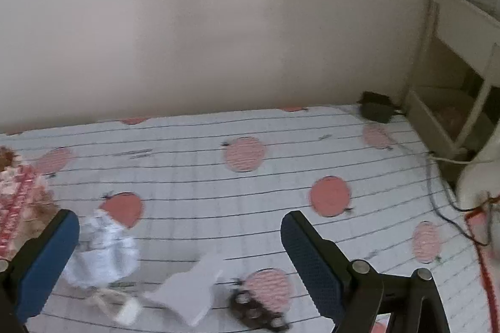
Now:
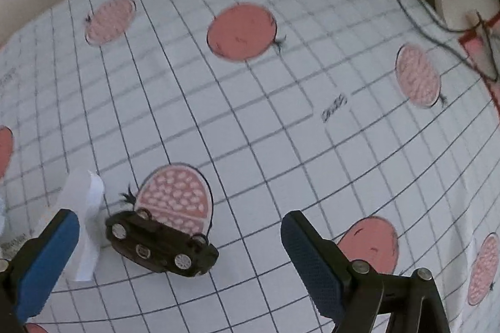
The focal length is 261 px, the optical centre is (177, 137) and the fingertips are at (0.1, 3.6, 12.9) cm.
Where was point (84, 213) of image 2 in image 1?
[212, 283]
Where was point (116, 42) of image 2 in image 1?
[247, 174]
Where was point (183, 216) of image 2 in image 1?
[272, 300]
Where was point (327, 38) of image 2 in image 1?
[377, 212]
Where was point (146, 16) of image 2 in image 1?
[271, 163]
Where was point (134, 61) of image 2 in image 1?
[259, 194]
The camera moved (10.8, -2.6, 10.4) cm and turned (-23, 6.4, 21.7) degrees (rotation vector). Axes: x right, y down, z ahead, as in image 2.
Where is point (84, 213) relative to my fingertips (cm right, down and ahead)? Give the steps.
In image 1: (212, 283)
Lens distortion: too large to triangulate
Estimated depth ≈ 17.4 cm
Right of the camera ≈ -6.7 cm
Down from the camera ≈ 5.5 cm
From the fingertips = (right, down, depth) − fingertips = (-6.7, 5.5, 17.4) − (0.1, 3.6, 12.9) = (-6.8, 1.9, 4.5) cm
Between the fingers? no
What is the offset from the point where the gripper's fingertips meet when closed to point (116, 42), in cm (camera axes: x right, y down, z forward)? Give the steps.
In image 1: (247, 174)
Lens distortion: too large to triangulate
Estimated depth ≈ 24.8 cm
Right of the camera ≈ -6.2 cm
Down from the camera ≈ -9.6 cm
From the fingertips = (right, down, depth) − fingertips = (-6.2, -9.6, 24.8) − (0.1, 3.6, 12.9) = (-6.3, -13.2, 11.9) cm
Between the fingers? no
